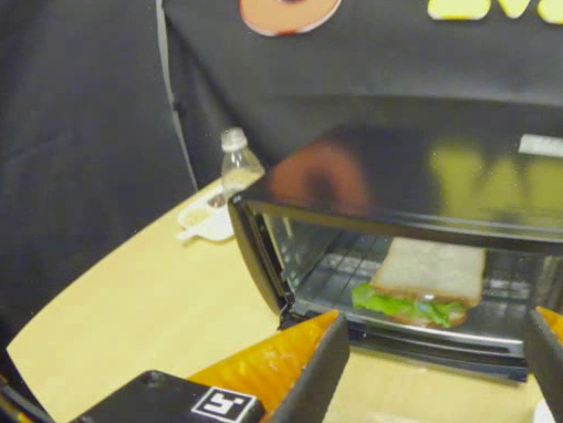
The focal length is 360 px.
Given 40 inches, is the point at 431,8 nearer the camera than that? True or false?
True.
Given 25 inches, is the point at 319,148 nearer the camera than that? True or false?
True.
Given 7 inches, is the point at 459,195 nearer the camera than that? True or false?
False.
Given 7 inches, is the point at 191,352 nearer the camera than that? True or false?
False.
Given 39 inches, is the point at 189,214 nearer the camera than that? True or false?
True.
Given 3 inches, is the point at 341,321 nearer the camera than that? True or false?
False.
